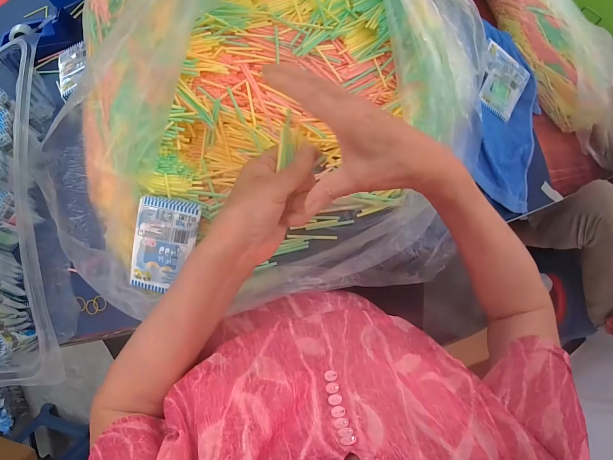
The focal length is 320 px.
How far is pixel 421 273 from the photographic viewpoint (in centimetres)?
41.7

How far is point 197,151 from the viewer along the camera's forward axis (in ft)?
1.238

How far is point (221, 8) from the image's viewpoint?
319 millimetres

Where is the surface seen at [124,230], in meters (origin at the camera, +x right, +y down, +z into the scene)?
(-0.212, -0.001, 0.335)

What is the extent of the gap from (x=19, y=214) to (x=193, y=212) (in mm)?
197

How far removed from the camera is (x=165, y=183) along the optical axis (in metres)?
0.348

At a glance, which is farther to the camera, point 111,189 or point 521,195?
point 521,195

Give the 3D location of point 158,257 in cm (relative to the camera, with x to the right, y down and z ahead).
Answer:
(-16.6, 3.1, 33.3)

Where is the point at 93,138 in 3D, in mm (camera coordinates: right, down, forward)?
(-252, -115, 316)

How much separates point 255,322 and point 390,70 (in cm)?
37.9

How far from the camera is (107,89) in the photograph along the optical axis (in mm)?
300

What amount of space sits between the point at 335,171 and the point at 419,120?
18.9 centimetres

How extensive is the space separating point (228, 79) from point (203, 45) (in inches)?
2.22

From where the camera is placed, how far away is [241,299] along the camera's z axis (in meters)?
0.344

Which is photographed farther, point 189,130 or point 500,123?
point 500,123

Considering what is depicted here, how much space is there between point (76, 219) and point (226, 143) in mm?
202

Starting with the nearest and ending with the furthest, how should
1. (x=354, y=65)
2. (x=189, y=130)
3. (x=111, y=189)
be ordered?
(x=111, y=189), (x=189, y=130), (x=354, y=65)

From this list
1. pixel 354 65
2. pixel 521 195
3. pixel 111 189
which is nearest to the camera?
pixel 111 189

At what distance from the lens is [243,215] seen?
0.859ft

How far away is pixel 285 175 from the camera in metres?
0.278

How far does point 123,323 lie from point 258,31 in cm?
42.4

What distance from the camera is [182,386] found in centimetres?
24.8
